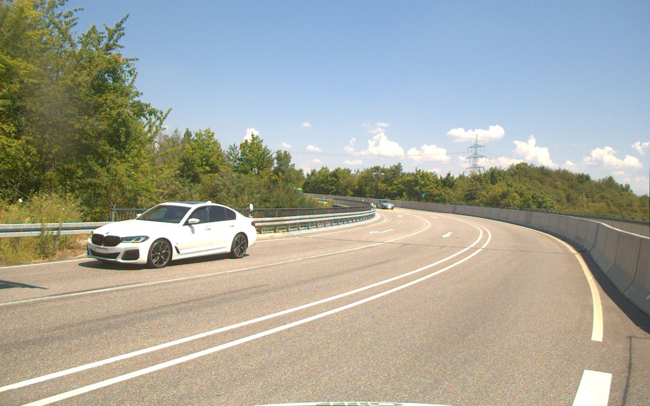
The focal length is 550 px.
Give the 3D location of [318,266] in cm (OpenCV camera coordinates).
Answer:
(-30, 164, 1396)

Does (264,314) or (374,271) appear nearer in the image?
(264,314)

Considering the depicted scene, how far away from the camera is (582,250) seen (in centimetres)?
2173

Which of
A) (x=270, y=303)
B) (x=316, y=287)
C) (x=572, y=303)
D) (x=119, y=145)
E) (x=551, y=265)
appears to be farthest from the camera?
(x=119, y=145)

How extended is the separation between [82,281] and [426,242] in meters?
15.5

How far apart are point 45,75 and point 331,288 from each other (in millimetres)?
17195

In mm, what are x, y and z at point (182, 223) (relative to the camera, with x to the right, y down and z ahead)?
(-3757, 569, 13930)

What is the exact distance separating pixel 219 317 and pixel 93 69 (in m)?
15.6

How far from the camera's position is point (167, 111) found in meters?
28.2

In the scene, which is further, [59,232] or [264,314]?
[59,232]

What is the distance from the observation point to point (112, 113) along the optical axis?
21.2 m

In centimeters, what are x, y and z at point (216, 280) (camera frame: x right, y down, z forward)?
(-233, 158, 1122)

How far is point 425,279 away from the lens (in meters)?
12.1

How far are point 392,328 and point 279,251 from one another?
10770 mm

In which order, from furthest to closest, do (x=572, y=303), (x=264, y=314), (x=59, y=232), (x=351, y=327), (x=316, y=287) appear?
1. (x=59, y=232)
2. (x=316, y=287)
3. (x=572, y=303)
4. (x=264, y=314)
5. (x=351, y=327)

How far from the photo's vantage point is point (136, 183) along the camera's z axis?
22.5m

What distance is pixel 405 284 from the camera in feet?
36.3

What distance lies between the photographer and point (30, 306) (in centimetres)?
804

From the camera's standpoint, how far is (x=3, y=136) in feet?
59.5

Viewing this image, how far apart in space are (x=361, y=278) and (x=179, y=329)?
5680 mm

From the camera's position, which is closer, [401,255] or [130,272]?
[130,272]

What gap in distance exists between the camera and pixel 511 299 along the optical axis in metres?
9.75

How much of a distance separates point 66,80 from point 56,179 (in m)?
3.62
